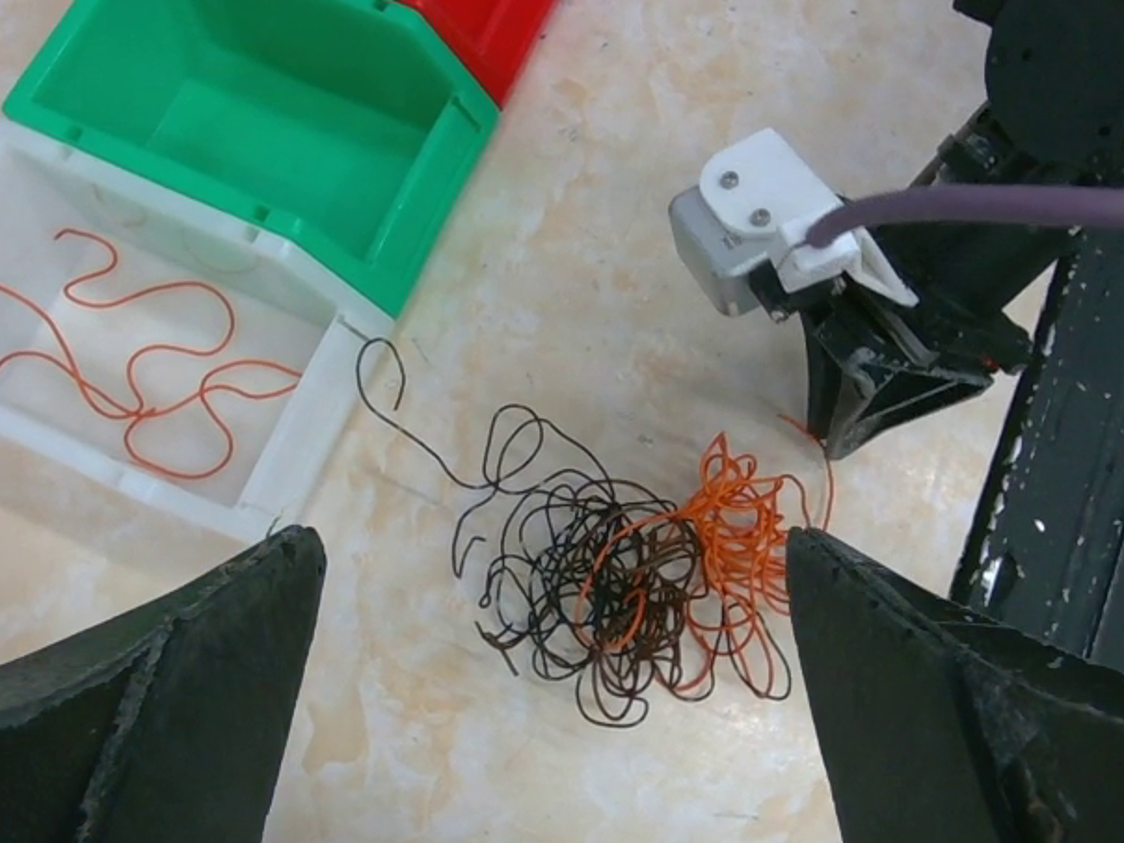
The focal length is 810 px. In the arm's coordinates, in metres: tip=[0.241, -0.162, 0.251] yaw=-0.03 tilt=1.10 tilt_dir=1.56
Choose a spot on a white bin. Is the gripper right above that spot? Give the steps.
White bin: pixel (36, 190)
Going straight down, the gripper lands at: (570, 601)
Gap right in the picture ≈ -0.238 m
Gap up in the picture ≈ 0.177 m
Picture right, in the arm's axes = (cos(yaw), sin(yaw)) = (cos(-0.03), sin(-0.03)) = (1.000, -0.030)
Picture up, in the arm's axes = (-sin(yaw), cos(yaw)) = (0.030, 1.000)
Move = gap right · picture right + gap up · picture up = -0.238 · (1.000, -0.030) + 0.177 · (0.030, 1.000) = (-0.233, 0.184) m
Goal = tip + move = (0.241, -0.162) + (-0.233, 0.184) = (0.008, 0.022) m
Length of the move = √((-0.233)² + 0.184²) = 0.297 m
Lined up (within 0.02 m)? 0.297 ≥ 0.02, so no
